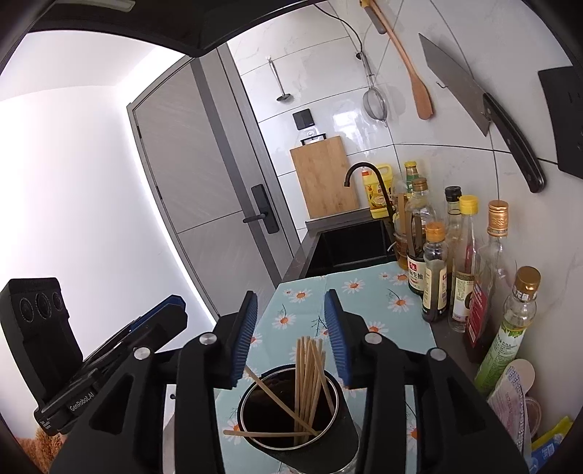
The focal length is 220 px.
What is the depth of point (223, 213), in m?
1.301
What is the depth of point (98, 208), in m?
0.983
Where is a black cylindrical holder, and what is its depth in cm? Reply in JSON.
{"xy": [339, 428], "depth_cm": 14.3}
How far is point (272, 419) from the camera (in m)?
0.199
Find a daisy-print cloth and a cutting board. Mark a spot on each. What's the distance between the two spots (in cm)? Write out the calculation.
Daisy-print cloth: pixel (377, 293), depth ≈ 51.5 cm
Cutting board: pixel (320, 162), depth ≈ 99.6 cm
Difference across the image ≈ 50.7 cm
Depth difference = 99.6 - 51.5 = 48.1 cm
Straight-line distance = √(difference across the image² + depth difference²) = √(50.7² + 48.1²) = 69.9 cm
